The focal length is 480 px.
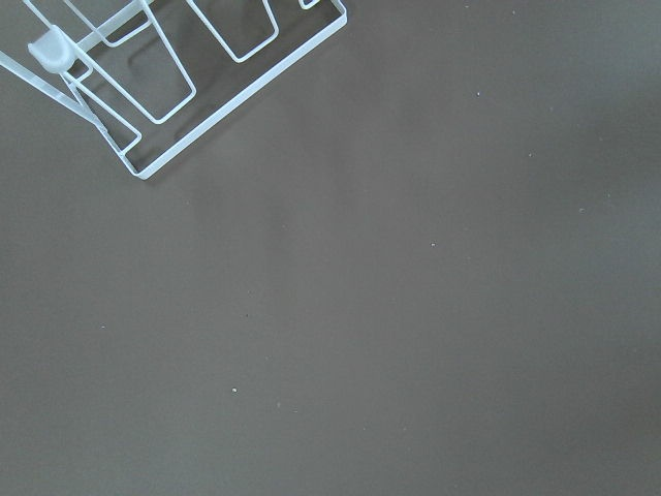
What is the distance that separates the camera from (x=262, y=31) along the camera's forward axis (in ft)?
1.354

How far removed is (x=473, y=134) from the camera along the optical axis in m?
0.394

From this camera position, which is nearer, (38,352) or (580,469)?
(580,469)

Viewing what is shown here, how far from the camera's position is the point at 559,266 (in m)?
0.381

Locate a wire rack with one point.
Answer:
(156, 84)

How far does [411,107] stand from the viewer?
39.9 cm

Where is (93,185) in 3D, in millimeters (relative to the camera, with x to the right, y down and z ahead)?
(-204, -56, 412)

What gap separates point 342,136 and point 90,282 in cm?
24.5

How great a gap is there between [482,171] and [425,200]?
0.173 feet

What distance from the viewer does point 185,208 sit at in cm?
40.5

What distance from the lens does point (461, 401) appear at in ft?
1.238

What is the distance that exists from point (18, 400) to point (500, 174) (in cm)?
44.2

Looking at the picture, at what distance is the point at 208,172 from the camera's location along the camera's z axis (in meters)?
0.406

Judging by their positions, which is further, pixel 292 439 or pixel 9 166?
pixel 9 166

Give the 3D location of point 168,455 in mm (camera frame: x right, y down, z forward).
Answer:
(-131, 166, 389)

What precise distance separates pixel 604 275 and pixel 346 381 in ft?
0.724

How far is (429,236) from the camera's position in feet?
1.278
